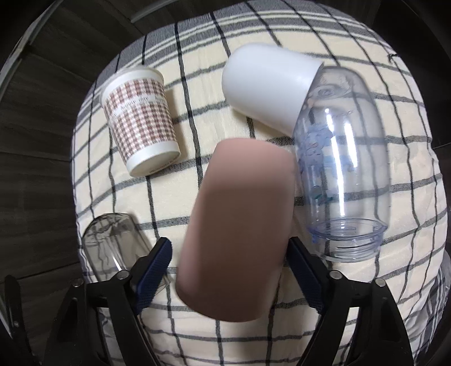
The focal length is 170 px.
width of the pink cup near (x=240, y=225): 6 cm.
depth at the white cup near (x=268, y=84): 9 cm.
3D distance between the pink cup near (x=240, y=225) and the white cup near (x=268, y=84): 9 cm.
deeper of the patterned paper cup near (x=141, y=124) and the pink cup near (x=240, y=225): The patterned paper cup.
